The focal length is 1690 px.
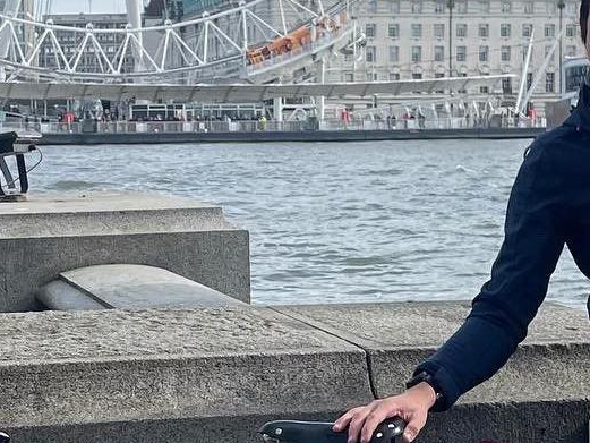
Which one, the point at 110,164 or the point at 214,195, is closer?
the point at 214,195

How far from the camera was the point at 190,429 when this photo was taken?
278 cm

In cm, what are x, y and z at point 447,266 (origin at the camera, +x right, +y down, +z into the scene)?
(178, 53, 1984)

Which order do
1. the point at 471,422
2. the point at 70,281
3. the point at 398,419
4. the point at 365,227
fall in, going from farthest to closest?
the point at 365,227 > the point at 70,281 > the point at 471,422 > the point at 398,419

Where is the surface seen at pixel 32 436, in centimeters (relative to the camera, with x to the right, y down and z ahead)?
(-42, 35, 270)

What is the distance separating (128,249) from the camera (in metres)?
7.08

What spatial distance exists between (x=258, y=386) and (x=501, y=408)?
429 millimetres

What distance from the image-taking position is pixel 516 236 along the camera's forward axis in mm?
2696

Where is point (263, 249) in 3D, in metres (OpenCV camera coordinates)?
(-0.41, 0.36, 21.65)

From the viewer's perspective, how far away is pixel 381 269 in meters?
19.4

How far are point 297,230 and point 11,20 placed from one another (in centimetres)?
5502

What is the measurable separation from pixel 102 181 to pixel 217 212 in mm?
40590

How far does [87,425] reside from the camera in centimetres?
272

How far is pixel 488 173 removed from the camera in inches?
2155

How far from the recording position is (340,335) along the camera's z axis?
10.2ft

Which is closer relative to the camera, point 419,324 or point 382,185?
point 419,324

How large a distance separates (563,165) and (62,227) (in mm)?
4649

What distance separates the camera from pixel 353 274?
18.5 metres

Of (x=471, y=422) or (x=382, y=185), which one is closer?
(x=471, y=422)

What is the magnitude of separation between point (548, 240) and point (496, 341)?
0.18 meters

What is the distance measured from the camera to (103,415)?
2.74 metres

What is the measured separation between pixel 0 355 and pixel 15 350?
0.17ft

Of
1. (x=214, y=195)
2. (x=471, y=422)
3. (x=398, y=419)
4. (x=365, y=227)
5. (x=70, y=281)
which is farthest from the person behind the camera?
(x=214, y=195)
